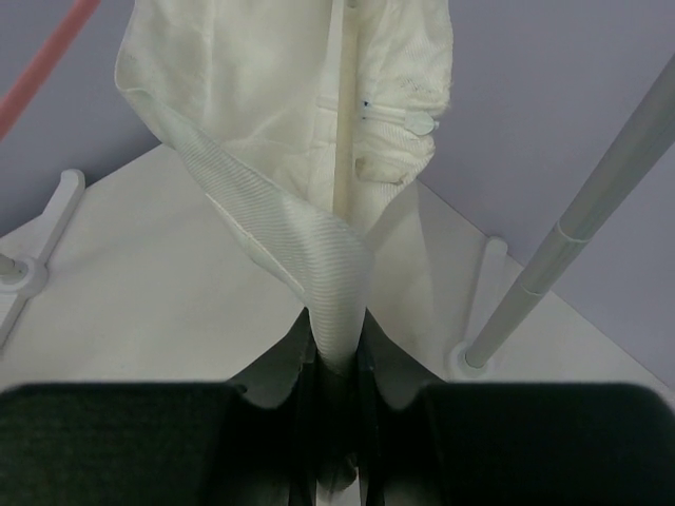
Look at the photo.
Check whether the distance from the camera to the point at (x=292, y=306) is below 1000 mm. Return a boolean. True
In this image, which is closer: the point at (x=361, y=263) or the point at (x=605, y=369)? The point at (x=361, y=263).
From where the camera is, is the point at (x=326, y=417) the more distant one compared to the point at (x=230, y=367)? Return a boolean. False
Which is closer to the camera if you compare the point at (x=34, y=104) and the point at (x=585, y=208)? The point at (x=585, y=208).
Can you measure the point at (x=292, y=306) to the point at (x=34, y=104) in millimeters? 452 mm.
What is the true 3D distance from the point at (x=605, y=369) to the point at (x=361, y=263) in millimeters? 548 mm.
distance the point at (x=585, y=208) and the point at (x=230, y=367)
Use millimeters. 446 mm.
